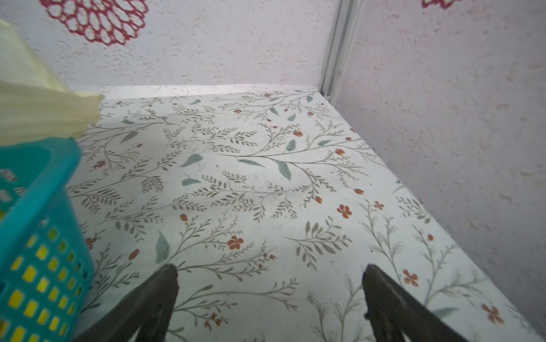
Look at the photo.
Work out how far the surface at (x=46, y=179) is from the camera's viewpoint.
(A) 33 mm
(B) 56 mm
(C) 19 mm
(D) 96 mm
D
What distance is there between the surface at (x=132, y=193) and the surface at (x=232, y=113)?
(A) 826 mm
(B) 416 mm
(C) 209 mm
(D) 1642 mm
C
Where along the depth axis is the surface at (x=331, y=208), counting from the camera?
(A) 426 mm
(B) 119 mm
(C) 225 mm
C
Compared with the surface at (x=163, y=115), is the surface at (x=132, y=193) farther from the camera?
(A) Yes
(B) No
B
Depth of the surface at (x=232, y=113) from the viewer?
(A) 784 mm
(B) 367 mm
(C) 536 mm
B
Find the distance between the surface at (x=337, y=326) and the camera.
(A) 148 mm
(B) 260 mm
A
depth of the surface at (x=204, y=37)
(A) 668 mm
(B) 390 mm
B
